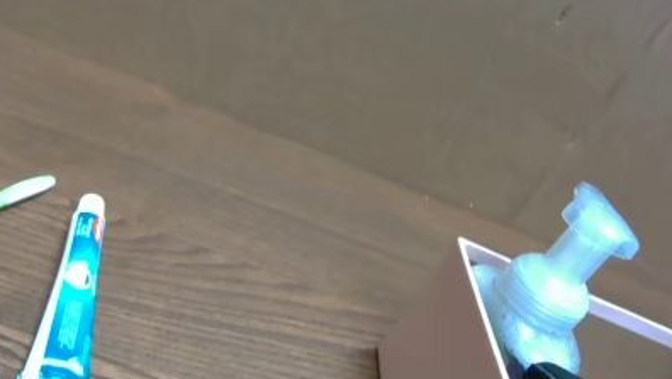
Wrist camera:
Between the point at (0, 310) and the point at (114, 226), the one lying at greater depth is the point at (114, 226).
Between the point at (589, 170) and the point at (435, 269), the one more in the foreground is the point at (435, 269).
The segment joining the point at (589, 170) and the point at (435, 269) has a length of 26.3 cm.
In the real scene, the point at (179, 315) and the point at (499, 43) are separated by 43.3 cm, point to point.
